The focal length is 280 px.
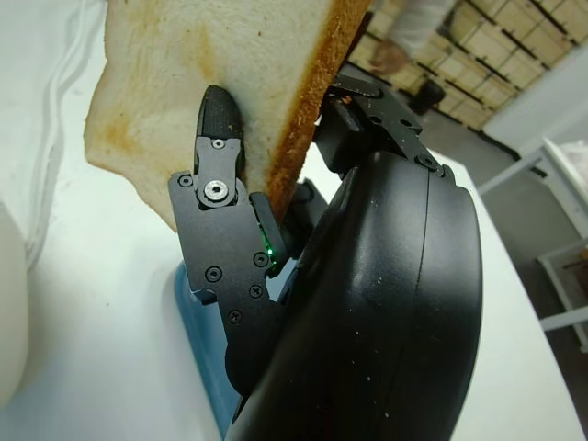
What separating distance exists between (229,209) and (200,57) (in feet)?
0.206

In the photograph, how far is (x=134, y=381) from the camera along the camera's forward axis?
0.164 m

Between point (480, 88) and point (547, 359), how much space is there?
282.9cm

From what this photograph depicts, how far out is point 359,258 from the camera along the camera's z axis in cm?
5.9

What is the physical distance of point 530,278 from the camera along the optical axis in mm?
1727

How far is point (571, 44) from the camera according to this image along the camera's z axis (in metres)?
2.094

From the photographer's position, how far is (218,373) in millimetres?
183

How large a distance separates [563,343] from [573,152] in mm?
1198

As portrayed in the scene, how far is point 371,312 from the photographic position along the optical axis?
5.5 centimetres

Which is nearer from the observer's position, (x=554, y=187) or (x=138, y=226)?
(x=138, y=226)

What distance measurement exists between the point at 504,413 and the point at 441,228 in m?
0.378

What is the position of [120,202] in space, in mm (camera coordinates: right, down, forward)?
(-130, -10, 220)

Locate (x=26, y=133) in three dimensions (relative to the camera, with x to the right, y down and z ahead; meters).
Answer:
(-0.201, -0.064, 0.210)

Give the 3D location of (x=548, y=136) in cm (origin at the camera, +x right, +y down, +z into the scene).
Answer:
(264.0, -79.2, 269.9)

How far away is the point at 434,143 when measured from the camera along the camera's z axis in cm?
219.6

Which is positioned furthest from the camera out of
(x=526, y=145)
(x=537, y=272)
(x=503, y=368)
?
(x=526, y=145)

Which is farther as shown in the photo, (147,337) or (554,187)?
(554,187)

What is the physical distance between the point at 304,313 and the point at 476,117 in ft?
11.025

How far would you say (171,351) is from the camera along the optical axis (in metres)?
0.181

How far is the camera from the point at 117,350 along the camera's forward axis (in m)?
0.168

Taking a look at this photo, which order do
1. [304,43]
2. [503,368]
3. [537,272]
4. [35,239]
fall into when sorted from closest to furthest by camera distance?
[304,43]
[35,239]
[503,368]
[537,272]

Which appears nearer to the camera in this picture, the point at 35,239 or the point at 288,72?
the point at 288,72
